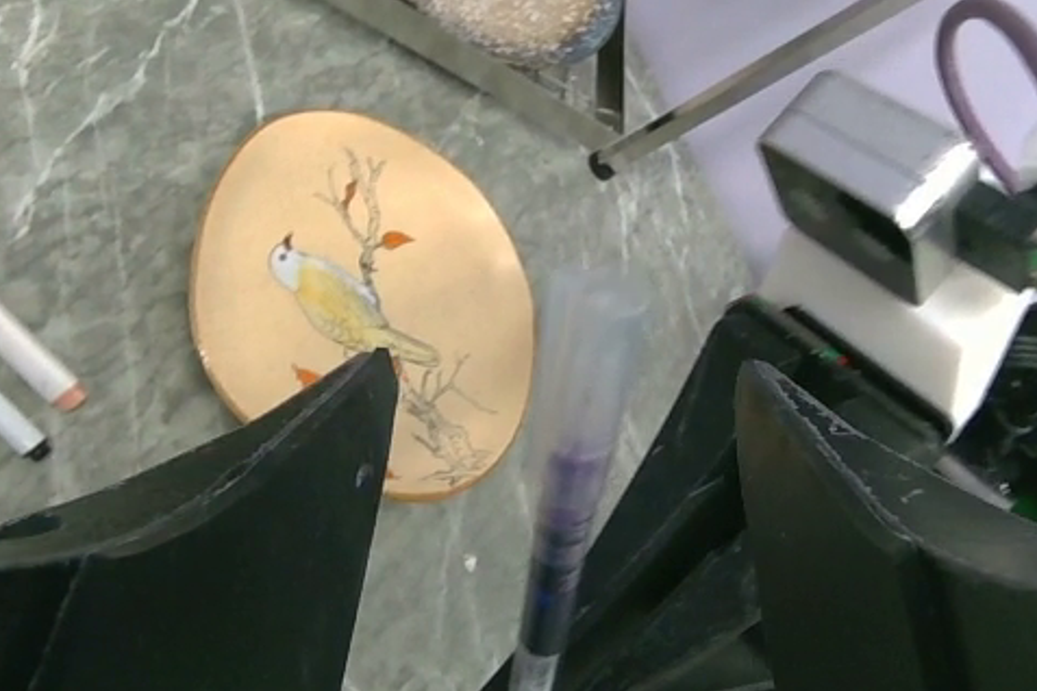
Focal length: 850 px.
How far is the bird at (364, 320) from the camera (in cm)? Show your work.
Physical size: about 10.1 cm
Edge pixels: (269, 261), (435, 365)
Size in pixels = sqrt((435 - 269)^2 + (365 - 261)^2) = 196 px
Depth = focal length * physical size / size in pixels = 850 * 10.1 / 196 = 43.8 cm
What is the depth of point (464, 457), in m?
0.438
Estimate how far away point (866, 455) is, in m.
0.098
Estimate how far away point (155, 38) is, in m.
0.405
